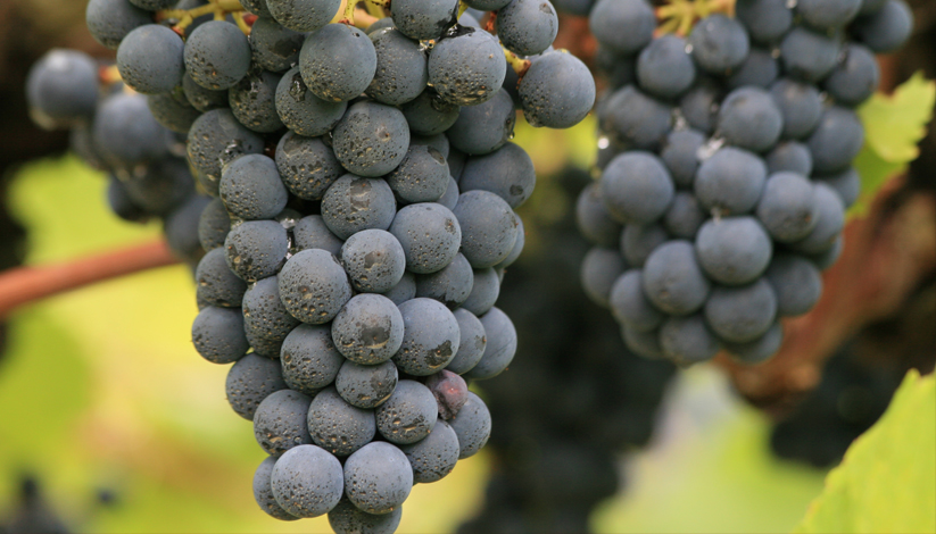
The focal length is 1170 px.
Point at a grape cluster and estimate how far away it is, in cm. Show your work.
Position in the image: (119, 144)
Opposite edges: (44, 56), (201, 253)
Size in pixels = sqrt((201 - 44)^2 + (253 - 56)^2) = 252 px
Real size ≈ 5.0 cm
Distance from the camera = focal length * real size / size in pixels = 1170 * 5.0 / 252 = 23.2 cm
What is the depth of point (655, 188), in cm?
20.6
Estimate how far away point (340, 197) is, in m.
0.162
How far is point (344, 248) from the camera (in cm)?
16.2
